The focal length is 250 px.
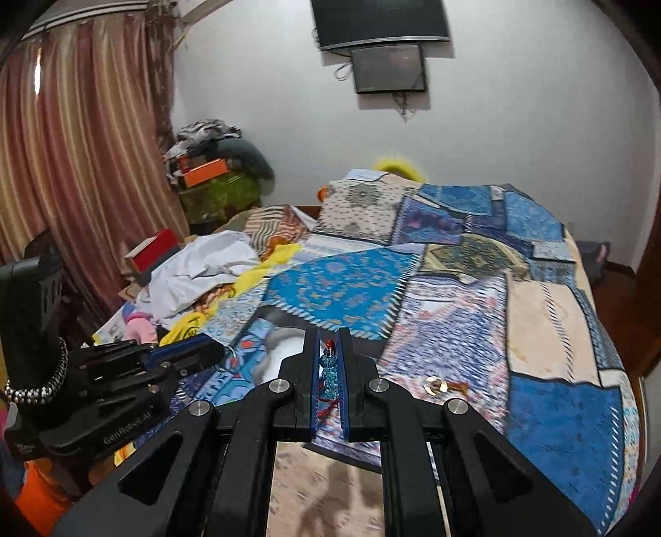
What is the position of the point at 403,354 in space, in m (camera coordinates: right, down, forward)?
(0.088, 0.088, 0.258)

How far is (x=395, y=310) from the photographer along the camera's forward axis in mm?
359

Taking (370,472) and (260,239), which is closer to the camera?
(370,472)

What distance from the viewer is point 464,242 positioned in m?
0.492

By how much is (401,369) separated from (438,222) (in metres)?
0.541

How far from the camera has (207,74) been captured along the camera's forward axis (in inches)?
54.93

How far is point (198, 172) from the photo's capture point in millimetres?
1354

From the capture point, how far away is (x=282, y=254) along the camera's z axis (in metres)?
0.690

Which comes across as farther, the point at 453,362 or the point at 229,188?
the point at 229,188

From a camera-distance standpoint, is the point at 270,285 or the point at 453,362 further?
the point at 270,285

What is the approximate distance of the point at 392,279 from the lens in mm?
416

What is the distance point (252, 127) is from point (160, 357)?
1.845 metres

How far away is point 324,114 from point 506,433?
1.654 m

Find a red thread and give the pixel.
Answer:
(326, 412)

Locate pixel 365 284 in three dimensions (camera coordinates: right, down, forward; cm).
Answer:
(7.0, 1.8, 41.0)

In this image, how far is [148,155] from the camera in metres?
1.370

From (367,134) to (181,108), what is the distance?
1.639 m

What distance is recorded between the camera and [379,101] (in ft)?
3.893

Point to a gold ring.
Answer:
(435, 386)
